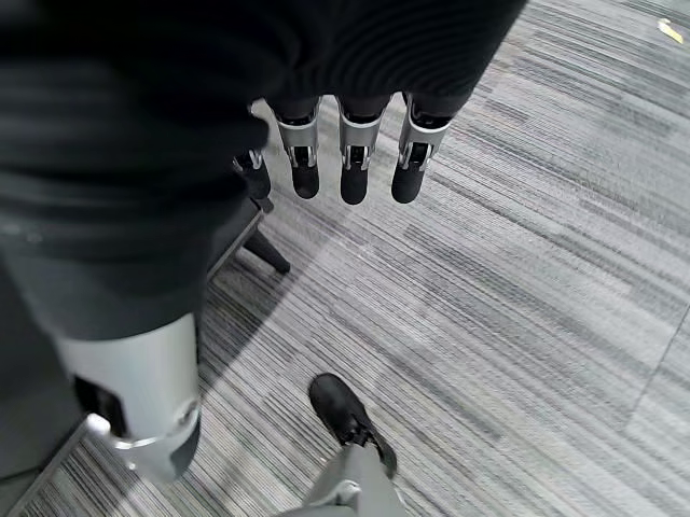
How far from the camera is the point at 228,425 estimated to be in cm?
59.1

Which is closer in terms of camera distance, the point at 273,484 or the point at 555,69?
the point at 273,484

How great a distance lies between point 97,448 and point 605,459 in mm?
832

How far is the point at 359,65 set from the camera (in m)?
0.069

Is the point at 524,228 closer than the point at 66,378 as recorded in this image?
No

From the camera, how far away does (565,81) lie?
666mm

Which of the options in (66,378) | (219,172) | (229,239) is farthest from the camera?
(229,239)

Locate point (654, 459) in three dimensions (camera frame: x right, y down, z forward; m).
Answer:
(0.478, 0.271, 0.492)

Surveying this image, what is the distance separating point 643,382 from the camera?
1.703ft

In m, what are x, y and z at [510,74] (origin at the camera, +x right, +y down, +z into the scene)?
(0.365, -0.403, 0.688)

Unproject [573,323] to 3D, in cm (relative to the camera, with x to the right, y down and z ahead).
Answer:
(39.6, 7.9, 55.5)

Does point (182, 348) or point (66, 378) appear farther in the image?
point (66, 378)

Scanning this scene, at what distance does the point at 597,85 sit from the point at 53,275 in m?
0.899

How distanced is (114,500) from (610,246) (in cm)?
95.0

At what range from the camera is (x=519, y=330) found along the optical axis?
0.565 meters

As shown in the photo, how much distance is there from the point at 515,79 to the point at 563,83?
0.087 meters

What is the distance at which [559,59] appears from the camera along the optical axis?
681 mm

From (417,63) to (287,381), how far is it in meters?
0.582

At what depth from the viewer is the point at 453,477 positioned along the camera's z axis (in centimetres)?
52.4

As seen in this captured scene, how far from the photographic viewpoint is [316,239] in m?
0.661

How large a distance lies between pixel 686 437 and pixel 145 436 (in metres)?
0.733

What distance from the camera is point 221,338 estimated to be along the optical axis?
636 mm

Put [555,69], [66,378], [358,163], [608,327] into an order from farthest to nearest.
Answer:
[555,69] > [608,327] > [66,378] > [358,163]
